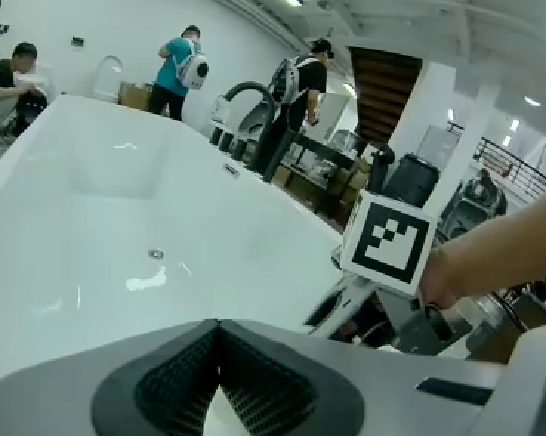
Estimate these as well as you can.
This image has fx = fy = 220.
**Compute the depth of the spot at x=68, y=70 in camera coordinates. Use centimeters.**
181.3

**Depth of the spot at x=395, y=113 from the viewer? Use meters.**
3.994

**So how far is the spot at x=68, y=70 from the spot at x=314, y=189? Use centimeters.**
376.9

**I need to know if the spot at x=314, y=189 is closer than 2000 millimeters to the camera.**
No

